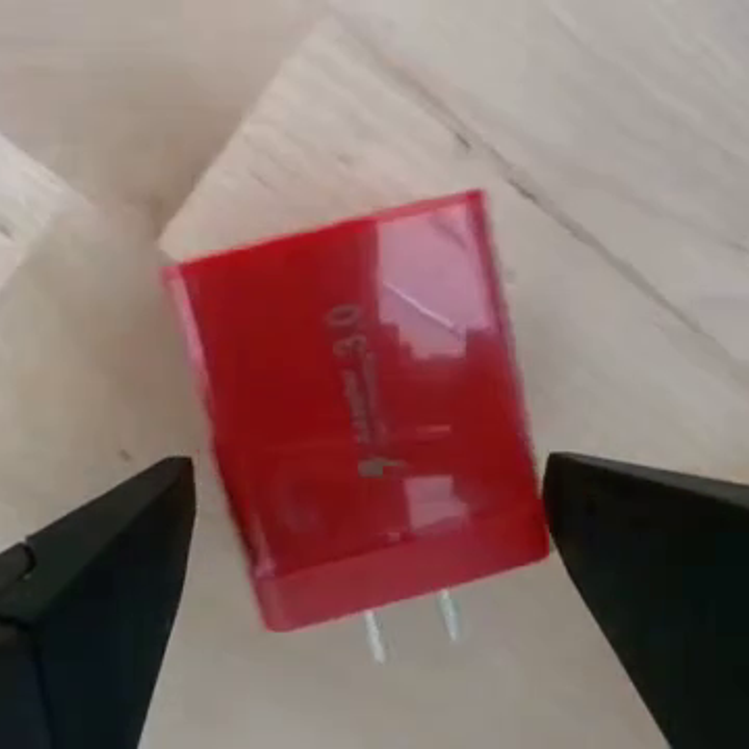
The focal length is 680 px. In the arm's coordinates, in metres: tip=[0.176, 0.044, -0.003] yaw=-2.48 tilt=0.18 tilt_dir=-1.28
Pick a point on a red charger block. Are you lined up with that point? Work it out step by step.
Red charger block: pixel (346, 325)
Going straight down, the gripper lands at: (378, 489)
Error right in the picture ≈ -0.006 m
Error up in the picture ≈ 0.028 m
Picture right, in the arm's axes = (cos(yaw), sin(yaw)) = (cos(-2.48), sin(-2.48)) = (-0.789, -0.614)
Picture up, in the arm's axes = (-sin(yaw), cos(yaw)) = (0.614, -0.789)
Move = error right × picture right + error up × picture up = -0.006 × (-0.789, -0.614) + 0.028 × (0.614, -0.789) = (0.022, -0.018) m
Target = tip + move = (0.176, 0.044) + (0.022, -0.018) = (0.198, 0.026) m
Distance to move = √(0.022² + (-0.018)²) = 0.028 m
Lined up (within 0.02 m)? 0.028 ≥ 0.02, so no
